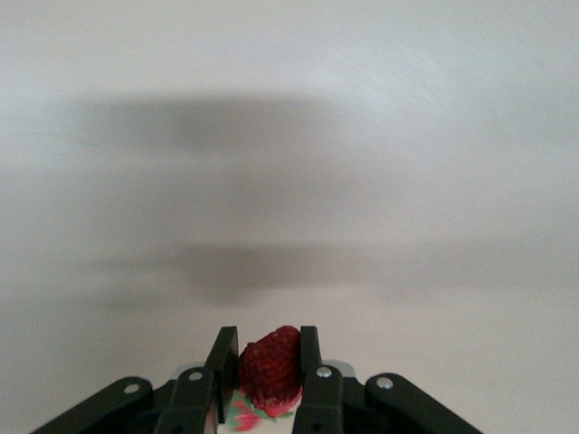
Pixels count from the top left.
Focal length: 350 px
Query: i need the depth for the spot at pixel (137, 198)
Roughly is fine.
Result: About 228 millimeters
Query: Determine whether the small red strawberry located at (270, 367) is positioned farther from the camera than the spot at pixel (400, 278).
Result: No
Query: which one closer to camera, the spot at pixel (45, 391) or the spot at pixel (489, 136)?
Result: The spot at pixel (489, 136)
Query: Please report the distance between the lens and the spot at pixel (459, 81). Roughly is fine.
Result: About 201 millimeters
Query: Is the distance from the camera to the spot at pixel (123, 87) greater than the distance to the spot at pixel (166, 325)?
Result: No
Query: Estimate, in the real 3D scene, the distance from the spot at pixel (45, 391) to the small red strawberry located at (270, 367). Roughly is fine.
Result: About 254 millimeters
